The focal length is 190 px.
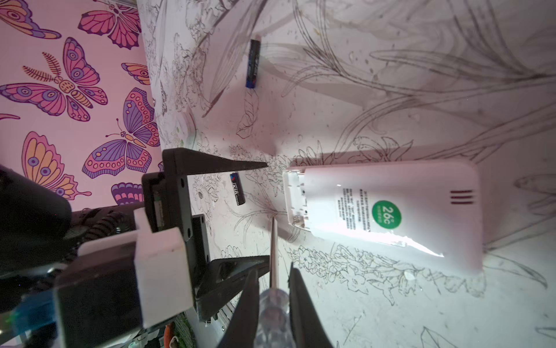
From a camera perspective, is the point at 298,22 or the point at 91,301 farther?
the point at 298,22

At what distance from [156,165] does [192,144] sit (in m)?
0.397

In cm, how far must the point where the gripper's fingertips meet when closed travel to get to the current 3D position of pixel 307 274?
12.0

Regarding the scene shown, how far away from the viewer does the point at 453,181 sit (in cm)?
8.9

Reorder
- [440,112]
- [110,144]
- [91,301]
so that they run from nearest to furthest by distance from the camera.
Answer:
[91,301] → [440,112] → [110,144]

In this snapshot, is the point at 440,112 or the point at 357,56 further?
the point at 357,56

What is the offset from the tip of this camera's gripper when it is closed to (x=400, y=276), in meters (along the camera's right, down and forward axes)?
(0.085, 0.016, 0.035)

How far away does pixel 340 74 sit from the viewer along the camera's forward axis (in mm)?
138

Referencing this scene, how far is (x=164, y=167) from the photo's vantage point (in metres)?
0.154

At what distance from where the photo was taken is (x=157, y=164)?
70.8 centimetres

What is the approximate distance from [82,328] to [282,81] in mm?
189

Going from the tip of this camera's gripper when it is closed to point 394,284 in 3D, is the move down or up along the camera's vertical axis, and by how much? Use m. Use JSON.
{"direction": "down", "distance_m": 0.023}

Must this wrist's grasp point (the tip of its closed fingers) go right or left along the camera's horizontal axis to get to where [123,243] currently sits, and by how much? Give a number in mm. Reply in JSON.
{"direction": "left", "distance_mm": 70}

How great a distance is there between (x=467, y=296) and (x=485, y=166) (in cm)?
6.6

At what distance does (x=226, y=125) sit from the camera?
0.913 ft

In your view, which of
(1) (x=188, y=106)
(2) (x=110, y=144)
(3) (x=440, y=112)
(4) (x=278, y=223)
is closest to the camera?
(3) (x=440, y=112)

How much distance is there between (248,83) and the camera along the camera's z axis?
0.685 ft

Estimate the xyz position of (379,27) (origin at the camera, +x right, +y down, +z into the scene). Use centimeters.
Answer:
(6.3, -7.8, 11.6)

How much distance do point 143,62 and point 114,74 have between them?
0.313ft

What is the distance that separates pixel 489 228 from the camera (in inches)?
3.72

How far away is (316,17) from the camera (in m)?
0.146

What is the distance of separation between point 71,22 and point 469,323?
0.931 m

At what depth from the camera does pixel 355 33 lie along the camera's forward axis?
12.6cm

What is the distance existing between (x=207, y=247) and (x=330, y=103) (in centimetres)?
18.3

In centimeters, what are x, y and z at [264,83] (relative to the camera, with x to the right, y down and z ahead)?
(-0.9, -8.3, 20.2)

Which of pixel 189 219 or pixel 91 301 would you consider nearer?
pixel 91 301

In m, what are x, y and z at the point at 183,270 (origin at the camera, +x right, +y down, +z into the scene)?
(-0.042, 0.044, 0.091)
